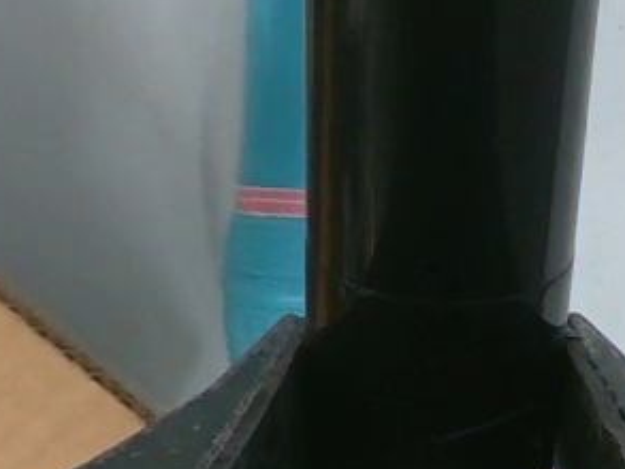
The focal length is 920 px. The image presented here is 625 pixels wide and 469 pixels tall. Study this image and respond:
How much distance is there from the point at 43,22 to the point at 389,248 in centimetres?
28.7

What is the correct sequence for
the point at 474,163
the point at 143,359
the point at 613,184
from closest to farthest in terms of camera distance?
the point at 474,163
the point at 613,184
the point at 143,359

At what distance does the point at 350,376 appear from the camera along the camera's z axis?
119mm

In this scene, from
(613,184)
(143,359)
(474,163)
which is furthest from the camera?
(143,359)

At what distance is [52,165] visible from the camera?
37.0 cm

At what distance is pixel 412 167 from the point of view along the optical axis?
4.09 inches

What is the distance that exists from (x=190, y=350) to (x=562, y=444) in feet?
0.837

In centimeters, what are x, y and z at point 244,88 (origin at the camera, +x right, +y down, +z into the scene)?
(-2.3, -5.3, 33.6)

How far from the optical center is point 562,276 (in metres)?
0.117

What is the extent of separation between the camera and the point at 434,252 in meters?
0.108

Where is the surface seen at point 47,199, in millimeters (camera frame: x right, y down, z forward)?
(-101, -14, 373)

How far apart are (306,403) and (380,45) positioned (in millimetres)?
43

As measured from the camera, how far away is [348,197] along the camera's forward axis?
11.0cm

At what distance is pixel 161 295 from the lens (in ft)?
1.186

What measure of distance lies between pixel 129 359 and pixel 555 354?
10.74 inches

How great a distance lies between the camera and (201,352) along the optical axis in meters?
0.359

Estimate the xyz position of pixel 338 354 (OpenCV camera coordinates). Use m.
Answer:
(0.004, 0.015, 0.119)

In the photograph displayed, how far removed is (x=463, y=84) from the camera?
0.324 feet

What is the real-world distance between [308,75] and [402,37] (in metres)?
0.018

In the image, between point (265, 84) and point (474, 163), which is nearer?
point (474, 163)

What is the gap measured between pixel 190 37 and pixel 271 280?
0.334 feet

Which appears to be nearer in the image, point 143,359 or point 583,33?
point 583,33
